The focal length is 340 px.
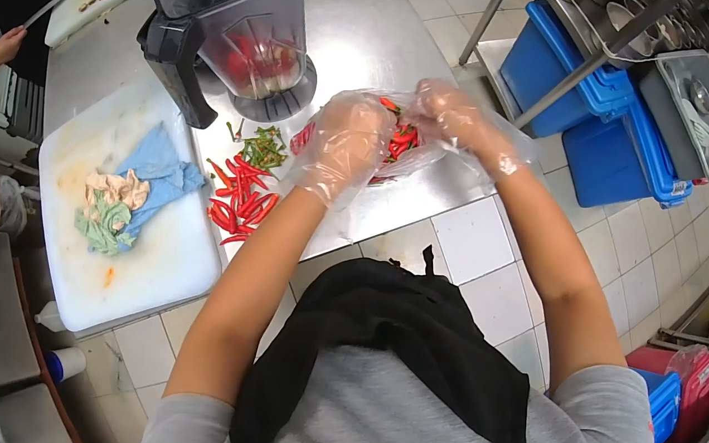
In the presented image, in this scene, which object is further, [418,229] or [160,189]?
[418,229]

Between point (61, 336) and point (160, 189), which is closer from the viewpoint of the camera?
point (160, 189)

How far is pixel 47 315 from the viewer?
3.546ft

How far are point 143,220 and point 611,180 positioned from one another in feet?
5.77

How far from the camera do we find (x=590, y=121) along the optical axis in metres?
1.19

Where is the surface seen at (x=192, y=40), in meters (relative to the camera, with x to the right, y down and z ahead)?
(-0.139, -0.166, 0.250)

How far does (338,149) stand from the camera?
14.25 inches

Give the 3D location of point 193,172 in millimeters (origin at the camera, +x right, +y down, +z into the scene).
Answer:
(-234, -76, 461)

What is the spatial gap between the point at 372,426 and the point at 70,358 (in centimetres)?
173.0

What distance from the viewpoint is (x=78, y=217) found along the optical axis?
16.55 inches

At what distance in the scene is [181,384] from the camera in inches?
9.25

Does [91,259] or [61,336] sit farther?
[61,336]

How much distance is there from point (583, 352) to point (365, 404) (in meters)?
0.21

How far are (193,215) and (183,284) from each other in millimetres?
102

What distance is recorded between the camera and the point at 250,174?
0.48 metres

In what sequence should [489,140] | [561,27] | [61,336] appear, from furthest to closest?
[61,336] → [561,27] → [489,140]

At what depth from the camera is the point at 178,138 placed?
465mm

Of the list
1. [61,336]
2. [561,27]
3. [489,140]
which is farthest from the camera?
[61,336]

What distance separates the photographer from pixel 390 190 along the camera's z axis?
19.67 inches

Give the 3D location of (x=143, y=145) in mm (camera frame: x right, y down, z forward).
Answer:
(-334, -131, 465)

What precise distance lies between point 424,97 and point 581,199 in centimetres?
144.0

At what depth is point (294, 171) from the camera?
36.4 cm

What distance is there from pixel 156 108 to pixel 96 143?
13.5 centimetres
